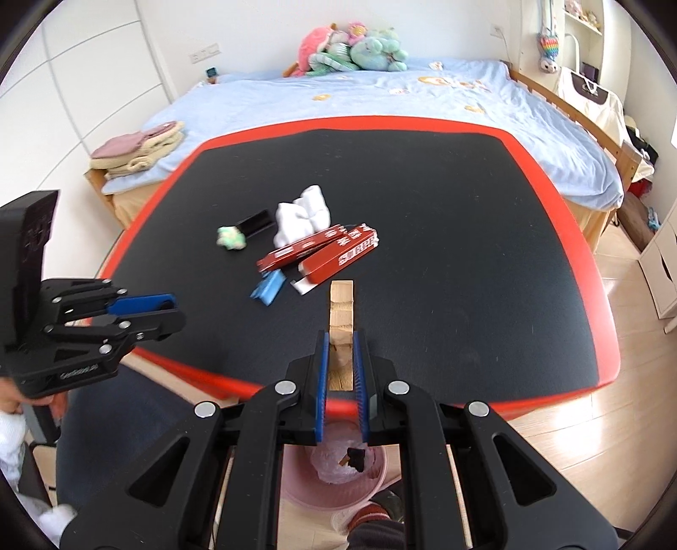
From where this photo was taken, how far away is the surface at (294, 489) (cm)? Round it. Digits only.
35
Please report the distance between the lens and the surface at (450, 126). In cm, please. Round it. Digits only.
41
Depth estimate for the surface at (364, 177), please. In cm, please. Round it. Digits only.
34
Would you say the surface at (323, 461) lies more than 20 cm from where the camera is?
yes
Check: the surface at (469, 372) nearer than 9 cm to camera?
no
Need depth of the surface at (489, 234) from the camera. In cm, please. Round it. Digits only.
25
